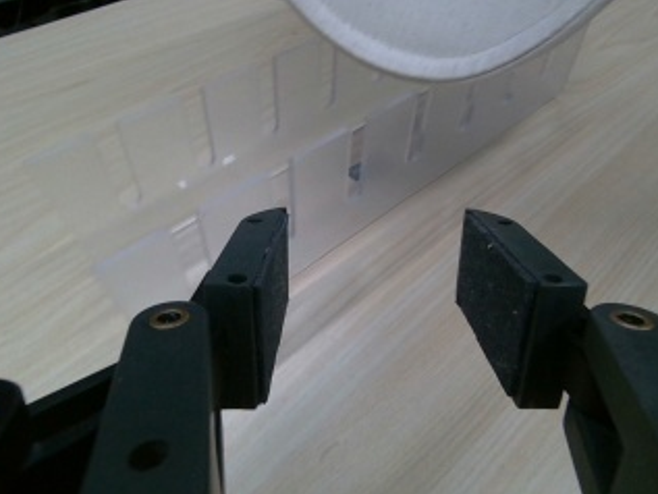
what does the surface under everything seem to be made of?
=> light wood or wood-look laminate
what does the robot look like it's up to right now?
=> possibly reaching in with an open gripper
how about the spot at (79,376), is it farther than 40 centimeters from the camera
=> No
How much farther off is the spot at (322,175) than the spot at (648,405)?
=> 12.9 centimeters
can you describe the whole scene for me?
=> a black two-fingered gripper is open over a pale wood-grain surface. behind it are two rows of clear or frosted panels with evenly spaced slots. part of a rounded whitish-grey object pokes in at the top of the view.
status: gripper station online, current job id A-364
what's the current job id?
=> the current job id is A-364.
